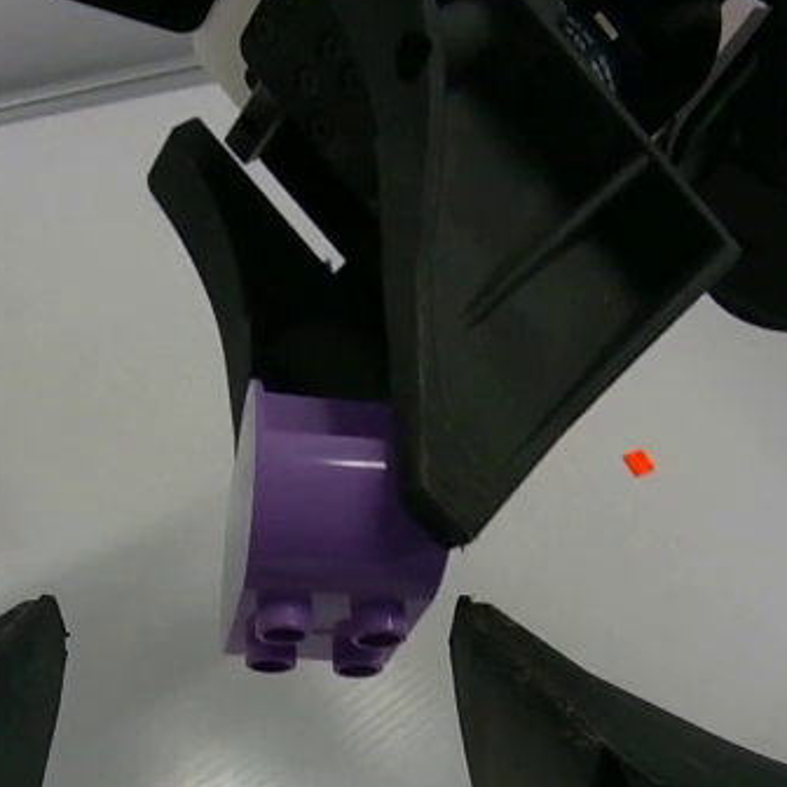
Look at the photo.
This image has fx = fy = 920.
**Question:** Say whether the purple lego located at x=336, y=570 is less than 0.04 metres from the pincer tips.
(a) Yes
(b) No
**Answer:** (a) Yes

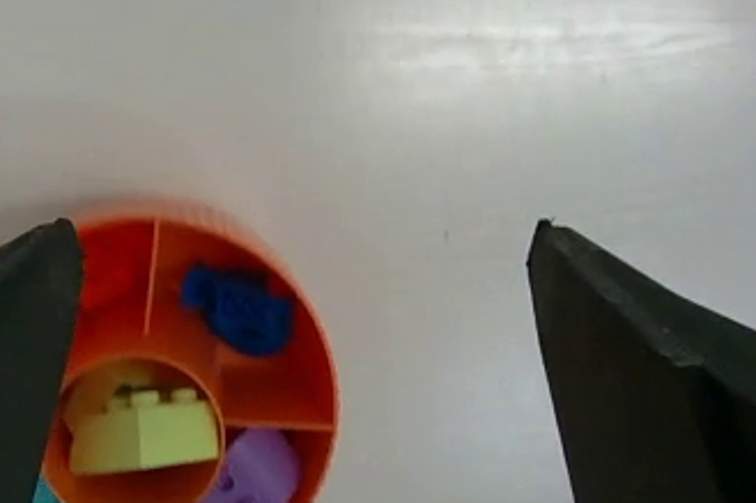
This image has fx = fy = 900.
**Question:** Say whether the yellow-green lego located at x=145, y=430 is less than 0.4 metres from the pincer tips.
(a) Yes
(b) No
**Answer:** (a) Yes

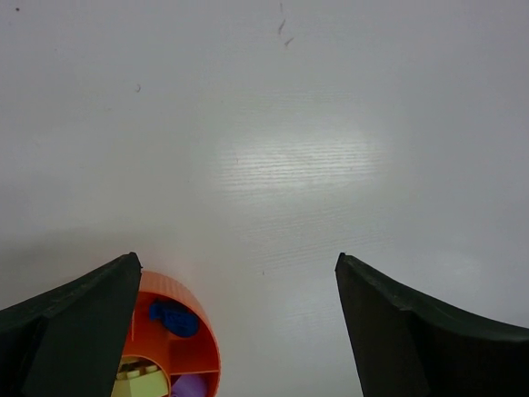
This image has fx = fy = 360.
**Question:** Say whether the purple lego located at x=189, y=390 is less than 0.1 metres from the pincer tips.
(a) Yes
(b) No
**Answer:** (b) No

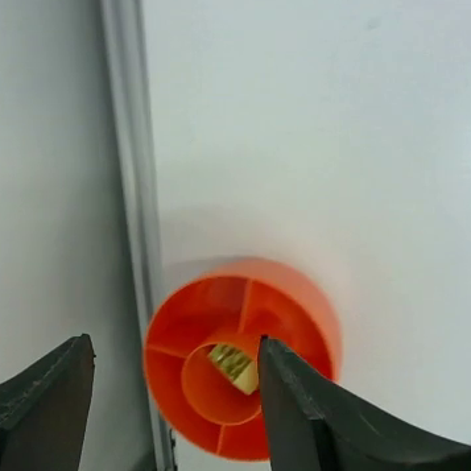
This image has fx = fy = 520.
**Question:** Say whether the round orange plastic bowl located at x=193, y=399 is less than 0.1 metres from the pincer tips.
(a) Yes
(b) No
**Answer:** (b) No

